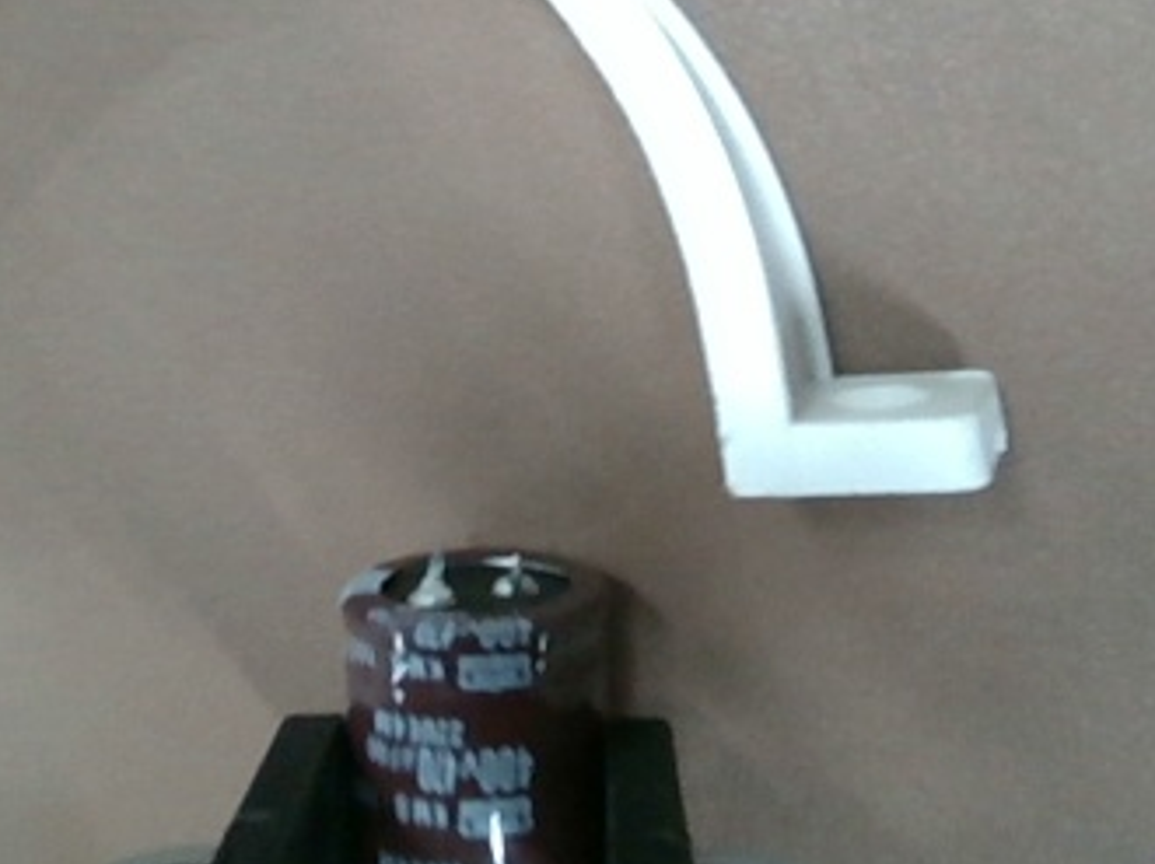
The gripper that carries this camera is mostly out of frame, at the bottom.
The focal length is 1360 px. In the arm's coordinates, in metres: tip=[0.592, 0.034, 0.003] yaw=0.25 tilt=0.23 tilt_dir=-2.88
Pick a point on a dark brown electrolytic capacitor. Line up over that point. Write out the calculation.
Dark brown electrolytic capacitor: pixel (474, 778)
Going straight down, the gripper lands at: (472, 842)
Offset right in the image ≈ 0.005 m
Offset up in the image ≈ 0.015 m
Image right, in the arm's axes = (cos(yaw), sin(yaw)) = (cos(0.25), sin(0.25)) = (0.969, 0.247)
Image up, in the arm's axes = (-sin(yaw), cos(yaw)) = (-0.247, 0.969)
Move = offset right * image right + offset up * image up = 0.005 * (0.969, 0.247) + 0.015 * (-0.247, 0.969) = (0.001, 0.016) m
Goal = tip + move = (0.592, 0.034) + (0.001, 0.016) = (0.593, 0.050) m
Length of the move = sqrt(0.001^2 + 0.016^2) = 0.016 m
Lined up before moving (within 0.02 m)? 0.016 < 0.02, so yes
